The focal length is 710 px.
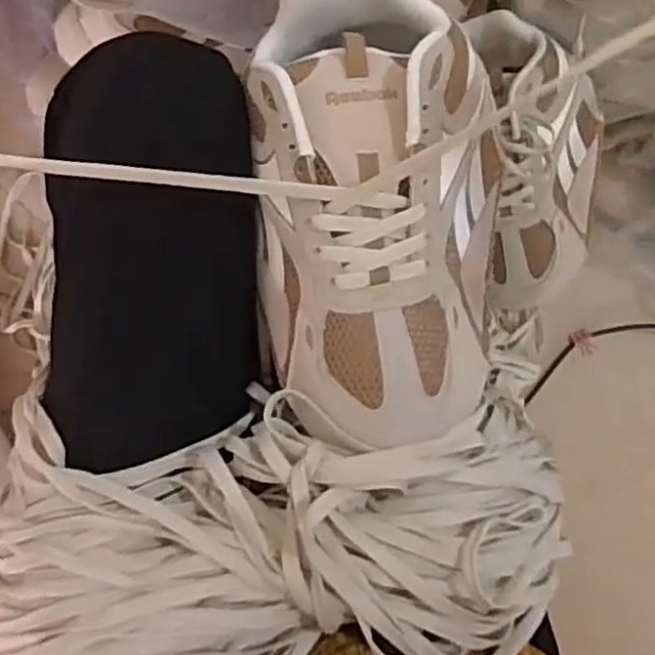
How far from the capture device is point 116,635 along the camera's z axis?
1.153 ft

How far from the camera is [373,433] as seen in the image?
36.2 centimetres

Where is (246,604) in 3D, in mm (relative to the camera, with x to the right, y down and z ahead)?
(-40, 128, 362)

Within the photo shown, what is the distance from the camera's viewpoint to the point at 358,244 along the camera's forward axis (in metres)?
0.361

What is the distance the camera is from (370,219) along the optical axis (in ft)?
1.180

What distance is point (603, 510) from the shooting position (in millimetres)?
951

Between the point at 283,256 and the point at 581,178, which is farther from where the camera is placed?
the point at 581,178

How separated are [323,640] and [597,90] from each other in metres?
0.518

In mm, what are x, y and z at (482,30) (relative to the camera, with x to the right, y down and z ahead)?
(135, -260, 592)

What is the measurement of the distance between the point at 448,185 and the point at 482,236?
0.155 ft

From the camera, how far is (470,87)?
15.08 inches

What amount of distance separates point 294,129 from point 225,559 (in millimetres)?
210

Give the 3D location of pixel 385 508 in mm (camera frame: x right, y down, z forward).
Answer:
(28, 87, 379)

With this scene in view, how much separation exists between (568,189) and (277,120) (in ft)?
1.207

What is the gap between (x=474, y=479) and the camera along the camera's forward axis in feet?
1.244

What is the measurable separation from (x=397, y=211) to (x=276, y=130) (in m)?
0.075

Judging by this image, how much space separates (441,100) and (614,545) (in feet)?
2.531

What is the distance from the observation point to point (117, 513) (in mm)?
364

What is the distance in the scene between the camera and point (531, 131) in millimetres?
590
